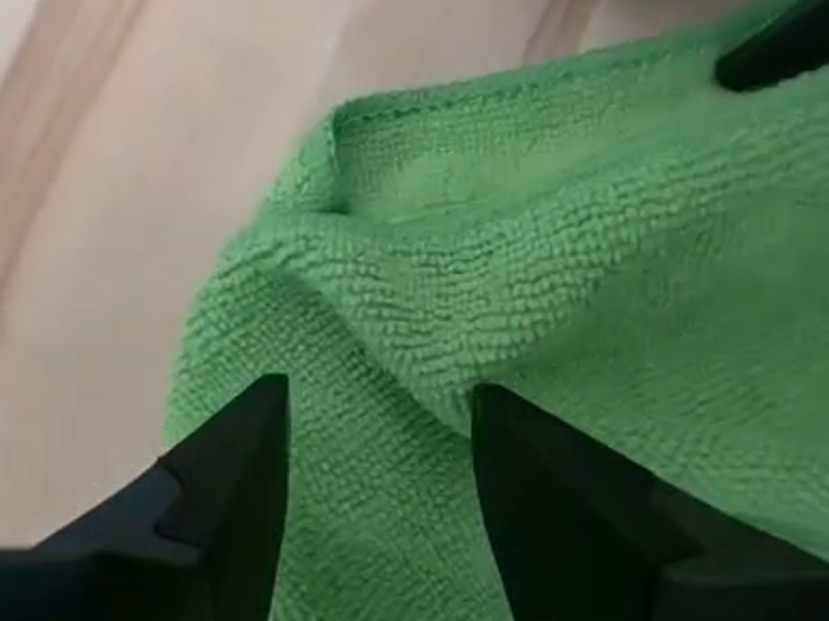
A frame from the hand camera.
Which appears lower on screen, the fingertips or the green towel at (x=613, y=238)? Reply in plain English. The fingertips are lower in the frame.
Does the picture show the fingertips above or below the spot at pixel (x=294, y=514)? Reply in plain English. In the picture, the fingertips are above the spot at pixel (x=294, y=514).
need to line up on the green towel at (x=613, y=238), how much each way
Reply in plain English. 3.7 centimetres to the right and 2.4 centimetres up, roughly.
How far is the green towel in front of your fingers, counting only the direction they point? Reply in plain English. Looks like 1.2 centimetres.
